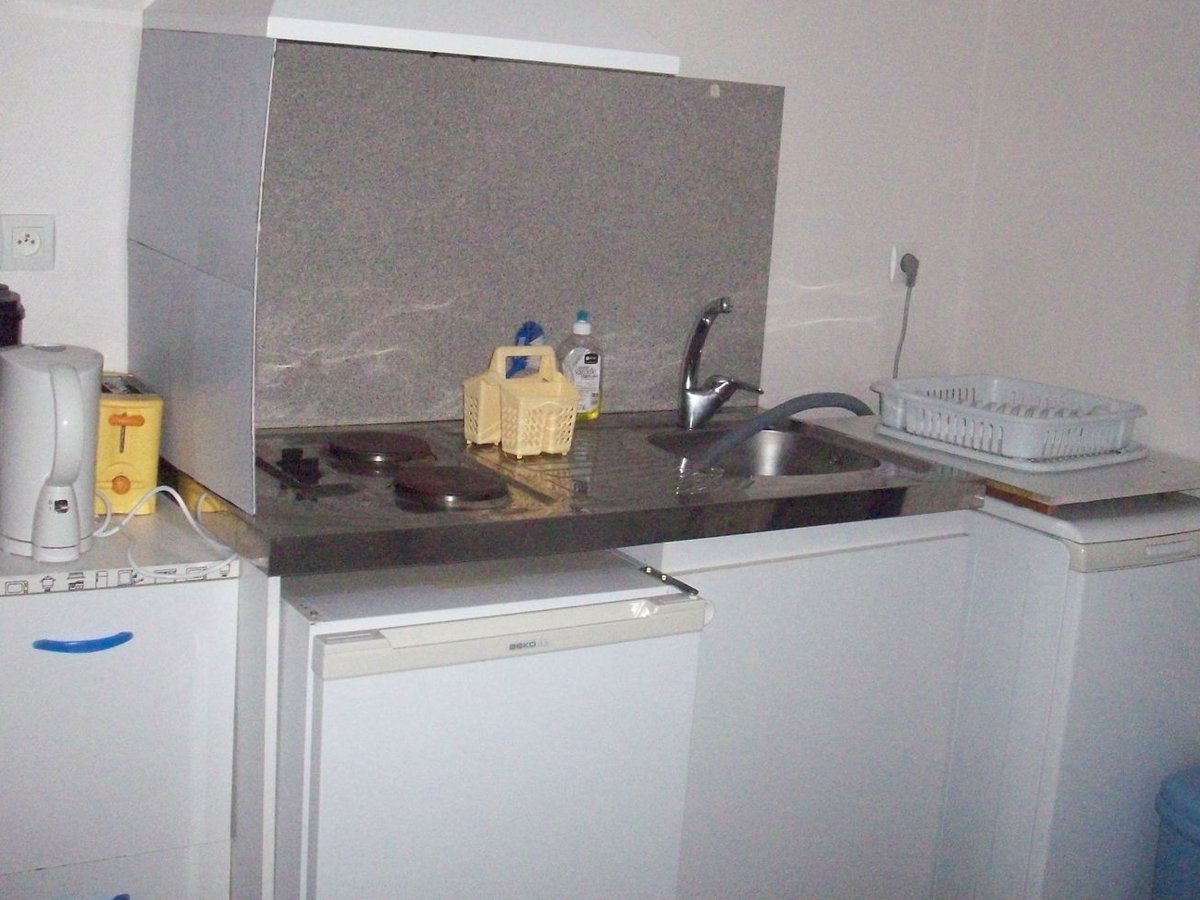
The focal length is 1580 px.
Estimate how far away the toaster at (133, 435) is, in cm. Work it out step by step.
Endpoints: (131, 375), (123, 514)
Physical size ≈ 20.0 cm
Size in pixels = √((131 - 123)² + (514 - 375)²) = 139 px
Distance from the camera = focal length × physical size / size in pixels = 1580 × 20.0 / 139 = 227.3 cm
